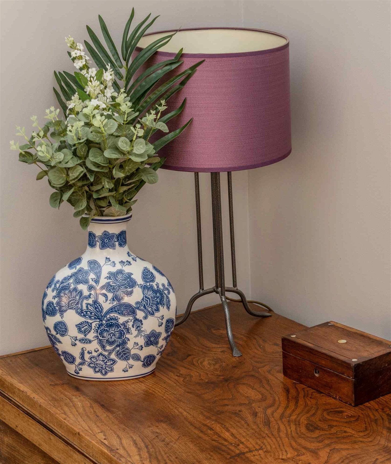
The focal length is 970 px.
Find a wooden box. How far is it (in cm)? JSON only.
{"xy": [339, 362], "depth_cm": 156.5}
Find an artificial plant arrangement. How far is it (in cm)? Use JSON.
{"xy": [107, 124], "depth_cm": 155.1}
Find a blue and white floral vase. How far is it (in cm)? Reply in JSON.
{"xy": [108, 308], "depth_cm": 159.8}
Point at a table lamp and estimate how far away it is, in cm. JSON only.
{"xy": [226, 125], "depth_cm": 161.7}
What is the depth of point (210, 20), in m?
1.93
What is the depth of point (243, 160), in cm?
163.6
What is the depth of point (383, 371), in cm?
158.9
